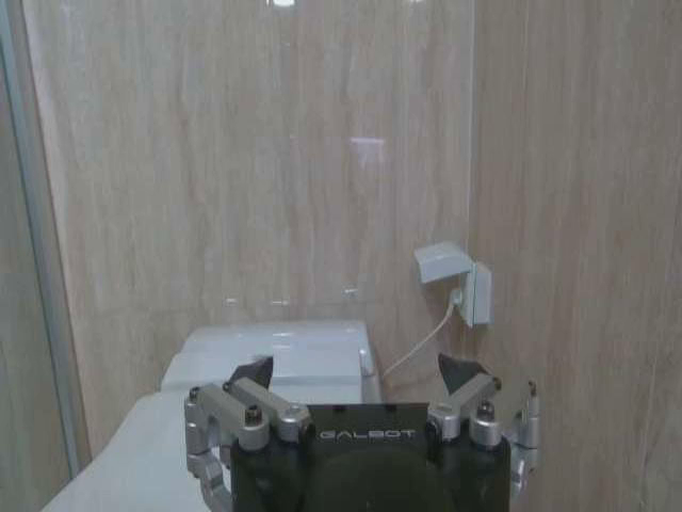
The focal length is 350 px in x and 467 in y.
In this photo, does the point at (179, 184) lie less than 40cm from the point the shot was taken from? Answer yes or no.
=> No.
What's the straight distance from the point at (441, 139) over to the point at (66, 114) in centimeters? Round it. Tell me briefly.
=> 93cm
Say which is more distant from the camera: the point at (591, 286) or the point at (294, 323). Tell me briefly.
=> The point at (294, 323) is farther.
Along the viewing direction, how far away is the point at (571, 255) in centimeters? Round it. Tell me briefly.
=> 49cm from the camera.
